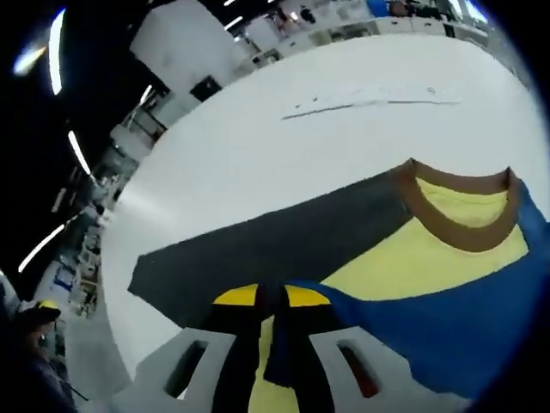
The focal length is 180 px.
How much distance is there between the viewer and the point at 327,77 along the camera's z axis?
30.1cm

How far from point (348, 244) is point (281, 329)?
8.0 centimetres

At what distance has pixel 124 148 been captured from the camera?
398.0 cm

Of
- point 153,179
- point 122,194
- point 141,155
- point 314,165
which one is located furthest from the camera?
point 141,155

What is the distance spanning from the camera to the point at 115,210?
994mm

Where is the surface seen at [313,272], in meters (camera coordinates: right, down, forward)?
(0.031, 0.049, 0.129)

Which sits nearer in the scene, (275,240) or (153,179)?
(275,240)

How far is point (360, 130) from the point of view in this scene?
17.8 centimetres

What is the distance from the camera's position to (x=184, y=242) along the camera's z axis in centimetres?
24.1

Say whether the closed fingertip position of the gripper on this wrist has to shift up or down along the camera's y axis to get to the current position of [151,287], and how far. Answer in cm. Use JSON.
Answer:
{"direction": "down", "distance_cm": 7.7}

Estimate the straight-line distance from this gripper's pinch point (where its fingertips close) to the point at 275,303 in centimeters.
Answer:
2.2

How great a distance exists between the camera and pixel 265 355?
10.4cm

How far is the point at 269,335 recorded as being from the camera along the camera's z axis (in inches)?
4.52

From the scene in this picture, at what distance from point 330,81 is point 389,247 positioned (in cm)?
32.9

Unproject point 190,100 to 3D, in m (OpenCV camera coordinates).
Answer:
(-0.883, -1.155, 1.582)

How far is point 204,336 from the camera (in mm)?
53

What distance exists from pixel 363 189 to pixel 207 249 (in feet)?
0.59

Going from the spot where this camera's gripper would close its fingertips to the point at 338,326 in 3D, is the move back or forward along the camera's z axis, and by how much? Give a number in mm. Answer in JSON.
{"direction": "back", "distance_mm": 67}

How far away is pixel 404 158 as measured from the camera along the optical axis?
0.13 m

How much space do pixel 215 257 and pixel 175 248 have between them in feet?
0.33

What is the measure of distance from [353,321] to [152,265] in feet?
1.04

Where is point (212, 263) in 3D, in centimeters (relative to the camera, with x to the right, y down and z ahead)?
(-6.6, 6.2, 18.8)

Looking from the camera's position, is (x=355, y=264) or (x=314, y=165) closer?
(x=355, y=264)

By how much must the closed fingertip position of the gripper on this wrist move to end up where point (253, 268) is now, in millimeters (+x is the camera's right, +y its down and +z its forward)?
(-29, 0, 31)

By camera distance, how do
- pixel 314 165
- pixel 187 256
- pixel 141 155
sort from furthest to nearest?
pixel 141 155
pixel 187 256
pixel 314 165

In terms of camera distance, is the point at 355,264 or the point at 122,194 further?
the point at 122,194

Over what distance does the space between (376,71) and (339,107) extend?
0.491 ft
